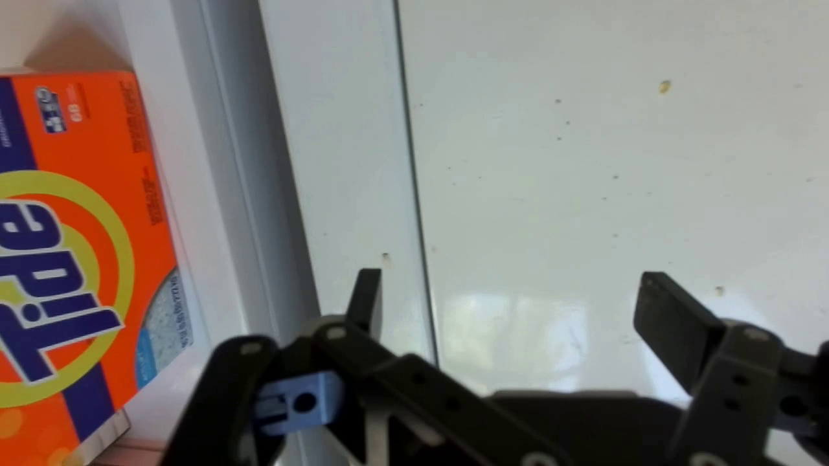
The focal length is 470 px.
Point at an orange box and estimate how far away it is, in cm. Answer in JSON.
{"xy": [87, 259], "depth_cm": 30.0}
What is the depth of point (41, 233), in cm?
27.1
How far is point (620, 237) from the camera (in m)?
0.296
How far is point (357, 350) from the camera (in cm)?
10.8
